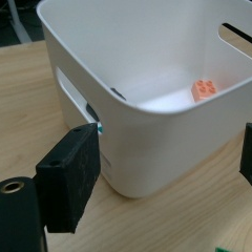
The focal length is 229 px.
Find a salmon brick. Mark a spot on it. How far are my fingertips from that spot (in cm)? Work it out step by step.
Where the fingertips would meet: pixel (168, 141), depth ~ 11.4 cm
Salmon brick: pixel (205, 90), depth ~ 35.6 cm
Ahead = object depth - fingertip depth = 35.6 - 11.4 = 24.2 cm
Right of the fingertips ~ 7.8 cm
Down from the fingertips ~ -6.3 cm
Straight-line distance = sqrt(ahead**2 + right**2 + down**2) = sqrt(24.2**2 + 7.8**2 + (-6.3)**2) = 26.2 cm
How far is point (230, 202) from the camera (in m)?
0.27
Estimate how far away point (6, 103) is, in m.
0.31
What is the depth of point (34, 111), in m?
0.31
